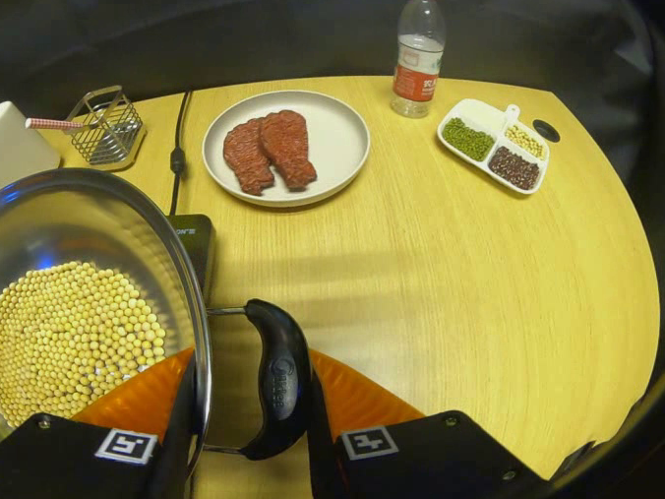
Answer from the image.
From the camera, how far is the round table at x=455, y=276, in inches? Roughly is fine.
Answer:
The round table at x=455, y=276 sits about 12 inches away.
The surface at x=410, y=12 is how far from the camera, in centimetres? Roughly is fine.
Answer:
I'd say 27 centimetres.
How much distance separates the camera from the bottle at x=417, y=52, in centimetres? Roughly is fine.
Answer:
Estimated at 32 centimetres.
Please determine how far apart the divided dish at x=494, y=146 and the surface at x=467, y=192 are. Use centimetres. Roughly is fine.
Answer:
The distance is about 10 centimetres.
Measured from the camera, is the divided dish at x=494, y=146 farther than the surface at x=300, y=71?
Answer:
No
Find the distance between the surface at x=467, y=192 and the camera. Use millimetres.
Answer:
Depth: 357 millimetres.
